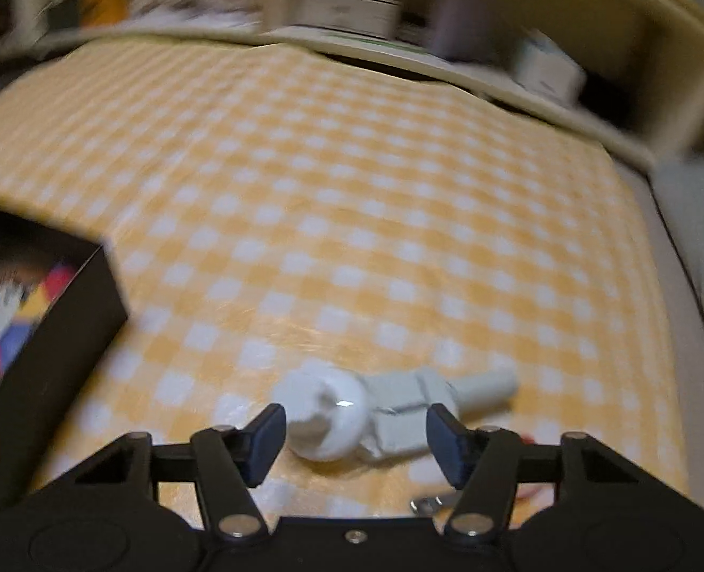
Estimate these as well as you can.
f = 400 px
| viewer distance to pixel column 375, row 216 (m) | 0.332 |
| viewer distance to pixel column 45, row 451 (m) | 0.171 |
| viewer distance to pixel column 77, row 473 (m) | 0.061 |
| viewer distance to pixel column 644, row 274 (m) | 0.344 |
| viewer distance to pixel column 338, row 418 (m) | 0.183 |
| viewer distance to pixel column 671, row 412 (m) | 0.245 |
